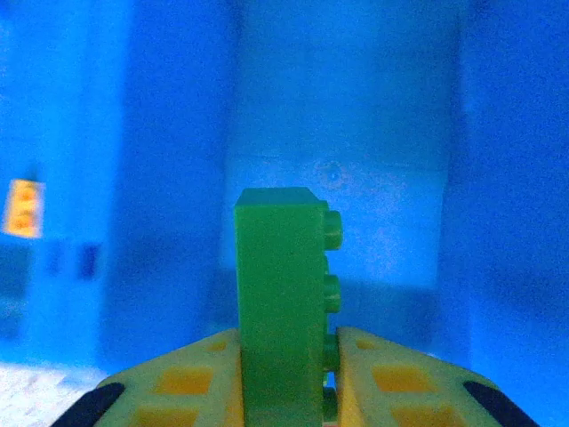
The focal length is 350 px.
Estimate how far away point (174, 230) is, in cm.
14.5
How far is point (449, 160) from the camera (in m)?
0.194
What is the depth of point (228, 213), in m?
0.207
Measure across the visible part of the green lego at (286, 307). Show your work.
Actual size ≈ 2.5 cm
Endpoints: (239, 308), (339, 306)
Size in the image = √((339 − 239)² + (308 − 306)²) = 100 px
